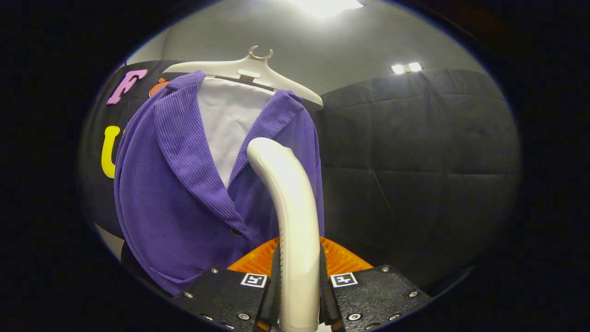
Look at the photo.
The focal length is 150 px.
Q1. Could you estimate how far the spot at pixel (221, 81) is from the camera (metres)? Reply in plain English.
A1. The depth of the spot at pixel (221, 81) is 0.181 metres.

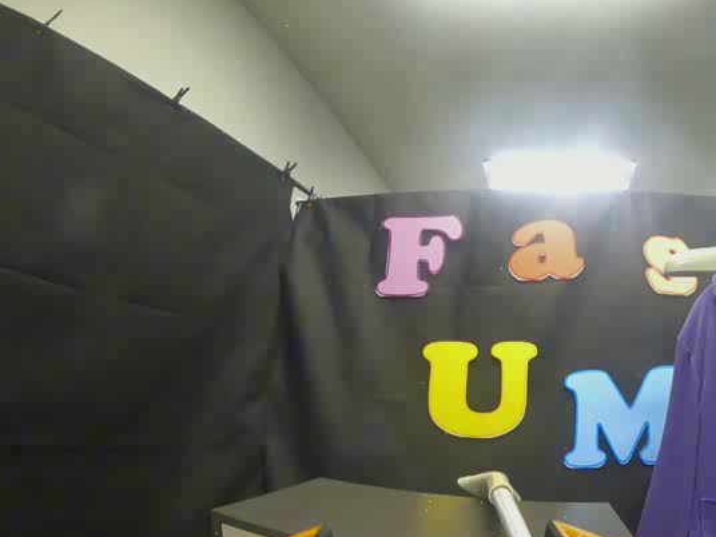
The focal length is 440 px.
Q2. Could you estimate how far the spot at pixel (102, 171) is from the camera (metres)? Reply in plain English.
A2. The depth of the spot at pixel (102, 171) is 0.826 metres.

